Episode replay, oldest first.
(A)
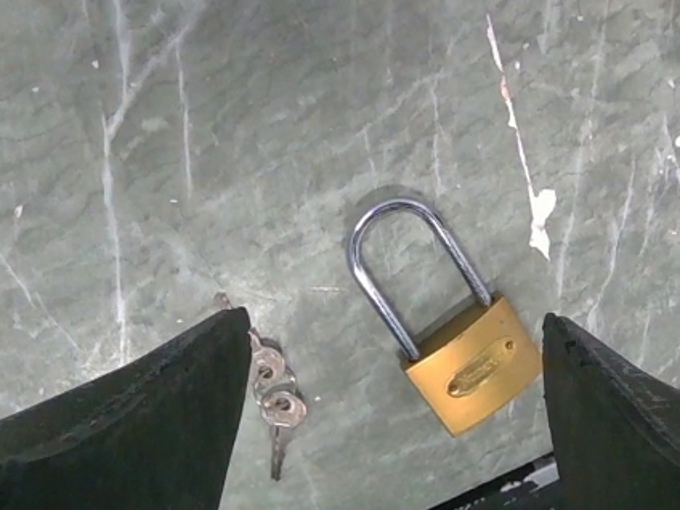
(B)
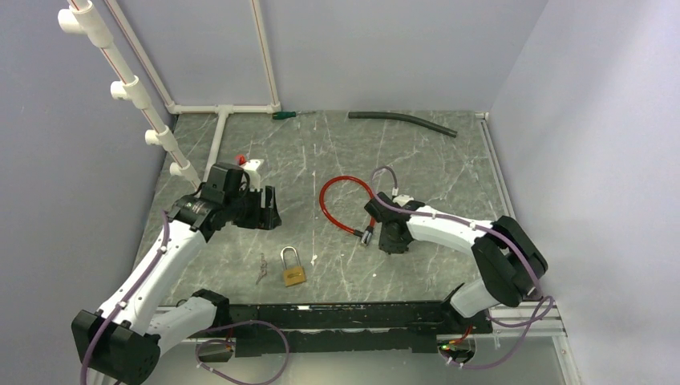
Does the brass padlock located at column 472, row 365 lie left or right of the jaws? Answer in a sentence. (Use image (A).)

To bring the tool in line with the brass padlock located at column 472, row 365, nudge it right.

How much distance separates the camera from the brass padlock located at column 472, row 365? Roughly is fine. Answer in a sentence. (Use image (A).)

The photo places the brass padlock located at column 472, row 365 at a depth of 31 cm.

